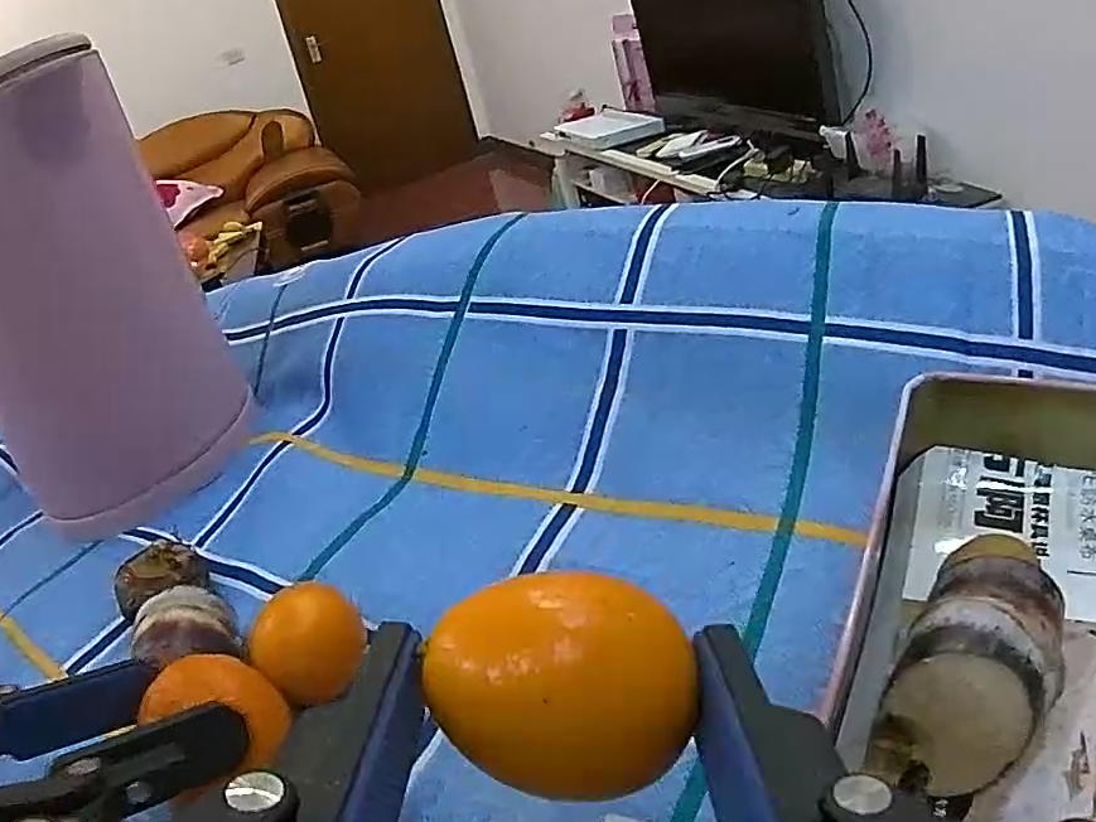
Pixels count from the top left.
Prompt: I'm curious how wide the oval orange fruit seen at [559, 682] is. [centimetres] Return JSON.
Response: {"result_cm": 3.9}

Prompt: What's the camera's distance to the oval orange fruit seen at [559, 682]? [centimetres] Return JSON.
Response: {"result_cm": 10.1}

